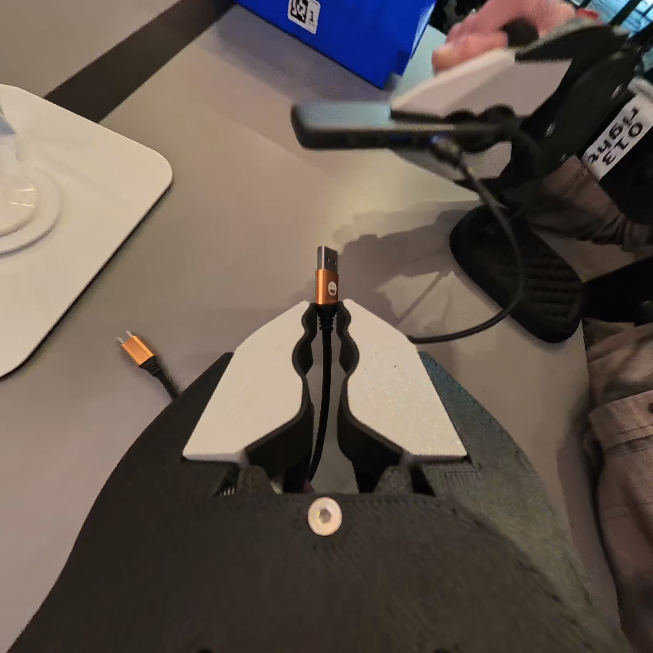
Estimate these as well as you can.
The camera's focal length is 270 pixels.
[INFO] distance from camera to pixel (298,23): 36.6 cm.
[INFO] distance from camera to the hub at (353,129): 14.2 cm.
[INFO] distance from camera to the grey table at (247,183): 27.5 cm.
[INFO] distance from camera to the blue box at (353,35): 35.7 cm.
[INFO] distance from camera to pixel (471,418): 7.1 cm.
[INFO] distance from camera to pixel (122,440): 17.7 cm.
